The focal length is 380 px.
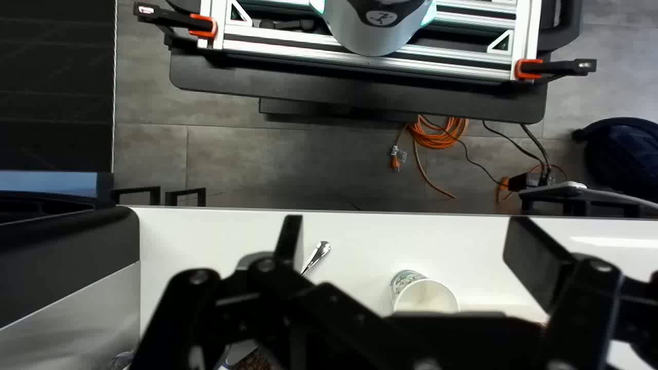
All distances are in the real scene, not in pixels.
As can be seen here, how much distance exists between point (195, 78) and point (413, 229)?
0.37 metres

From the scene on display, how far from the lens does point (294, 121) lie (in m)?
1.37

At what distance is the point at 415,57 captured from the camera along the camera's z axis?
0.46 metres

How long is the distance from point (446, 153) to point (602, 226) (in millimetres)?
833

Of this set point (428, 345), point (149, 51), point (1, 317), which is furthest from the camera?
point (149, 51)

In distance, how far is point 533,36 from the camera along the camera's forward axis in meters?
0.46

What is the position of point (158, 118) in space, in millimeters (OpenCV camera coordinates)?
(-613, -240, 1335)

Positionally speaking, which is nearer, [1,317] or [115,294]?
[1,317]

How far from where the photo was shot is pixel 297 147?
4.492ft

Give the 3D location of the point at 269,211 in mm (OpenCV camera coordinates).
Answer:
(-90, 36, 547)

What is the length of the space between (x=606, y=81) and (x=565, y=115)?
0.21 meters

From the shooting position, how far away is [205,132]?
1.35 meters

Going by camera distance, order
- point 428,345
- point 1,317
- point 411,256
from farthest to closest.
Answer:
1. point 411,256
2. point 1,317
3. point 428,345

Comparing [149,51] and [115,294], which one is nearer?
[115,294]

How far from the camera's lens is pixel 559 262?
12.5 centimetres

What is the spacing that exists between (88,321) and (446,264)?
47.2 centimetres

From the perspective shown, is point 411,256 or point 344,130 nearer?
point 411,256

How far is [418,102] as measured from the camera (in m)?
0.49

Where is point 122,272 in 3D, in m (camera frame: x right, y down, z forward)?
(-0.265, 0.109, 0.479)

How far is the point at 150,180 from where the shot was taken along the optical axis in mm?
1328

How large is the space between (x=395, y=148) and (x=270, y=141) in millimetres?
453

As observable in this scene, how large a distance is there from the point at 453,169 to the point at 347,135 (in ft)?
1.37

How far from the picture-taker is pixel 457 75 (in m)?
0.46
